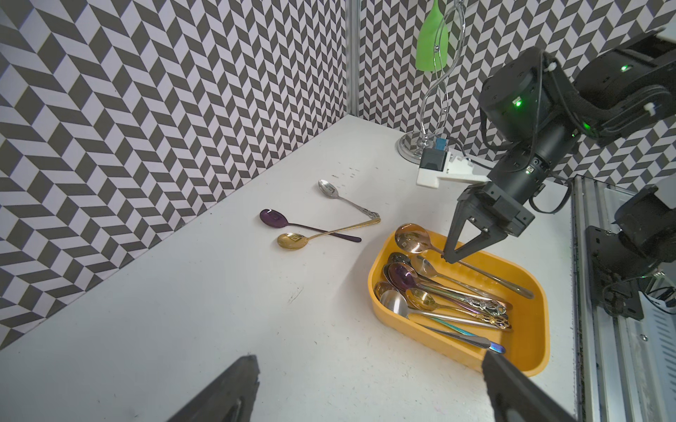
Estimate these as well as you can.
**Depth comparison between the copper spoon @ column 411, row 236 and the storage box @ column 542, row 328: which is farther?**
the copper spoon

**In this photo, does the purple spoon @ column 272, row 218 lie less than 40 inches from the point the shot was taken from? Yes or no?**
yes

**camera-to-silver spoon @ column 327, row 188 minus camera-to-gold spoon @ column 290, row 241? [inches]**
4.2 inches

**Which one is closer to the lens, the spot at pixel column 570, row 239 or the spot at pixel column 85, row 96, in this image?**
the spot at pixel column 85, row 96

